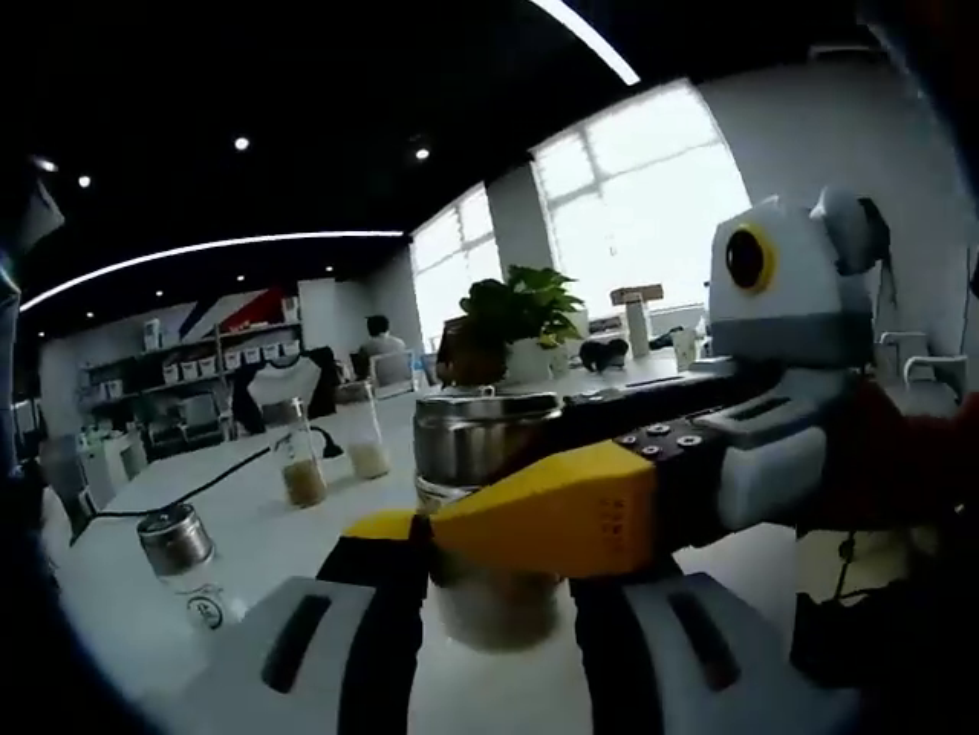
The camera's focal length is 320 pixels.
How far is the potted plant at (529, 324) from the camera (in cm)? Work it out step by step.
True size ≈ 36.7 cm
Edges: (461, 324), (572, 324)
Apparent size = 572 - 461 = 111 px
Distance from the camera = focal length × true size / apparent size = 320 × 36.7 / 111 = 105.8 cm
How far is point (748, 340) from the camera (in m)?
0.102
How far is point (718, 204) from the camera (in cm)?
164.3
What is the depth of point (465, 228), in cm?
351.2
